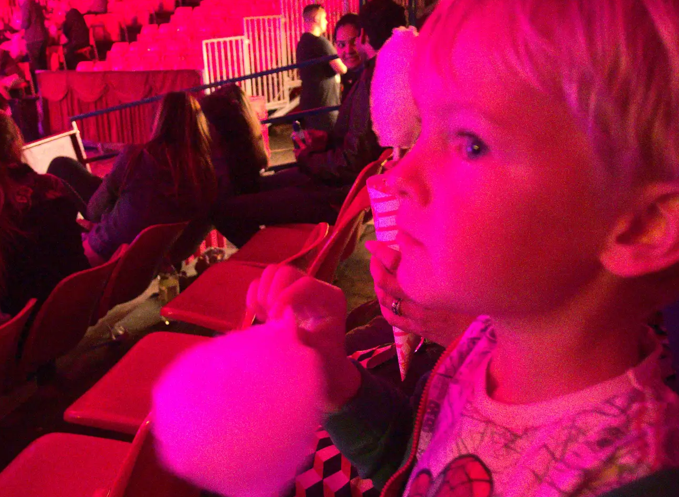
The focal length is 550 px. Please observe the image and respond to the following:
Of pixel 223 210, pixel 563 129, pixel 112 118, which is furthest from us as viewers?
pixel 112 118

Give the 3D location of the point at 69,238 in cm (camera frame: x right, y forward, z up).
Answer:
(-113, 232, 4)

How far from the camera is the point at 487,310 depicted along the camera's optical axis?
43cm

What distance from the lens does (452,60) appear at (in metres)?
0.39

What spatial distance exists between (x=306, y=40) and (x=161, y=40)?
17.6 feet

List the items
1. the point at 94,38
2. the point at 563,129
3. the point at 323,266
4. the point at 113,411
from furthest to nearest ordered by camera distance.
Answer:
the point at 94,38 → the point at 323,266 → the point at 113,411 → the point at 563,129

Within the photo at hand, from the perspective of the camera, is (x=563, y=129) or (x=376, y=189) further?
(x=376, y=189)

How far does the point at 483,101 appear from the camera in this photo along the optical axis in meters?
0.37

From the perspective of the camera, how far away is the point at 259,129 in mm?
3555

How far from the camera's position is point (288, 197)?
11.0ft

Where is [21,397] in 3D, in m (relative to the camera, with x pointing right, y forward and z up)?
(-1.34, 2.33, -0.63)

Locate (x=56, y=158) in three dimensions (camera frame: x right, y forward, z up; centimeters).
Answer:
(-177, 348, 56)

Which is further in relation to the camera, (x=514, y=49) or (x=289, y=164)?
(x=289, y=164)

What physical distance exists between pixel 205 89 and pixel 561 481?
245 inches

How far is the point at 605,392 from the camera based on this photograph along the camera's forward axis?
0.44 m

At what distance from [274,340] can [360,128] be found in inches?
100

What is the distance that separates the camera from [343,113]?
341 cm

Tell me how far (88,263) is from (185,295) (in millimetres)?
644

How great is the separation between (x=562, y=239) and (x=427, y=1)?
7.16 metres

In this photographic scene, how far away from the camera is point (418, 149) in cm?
43

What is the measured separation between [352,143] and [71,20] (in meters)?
8.43

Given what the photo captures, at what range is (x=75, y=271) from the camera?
7.72 feet
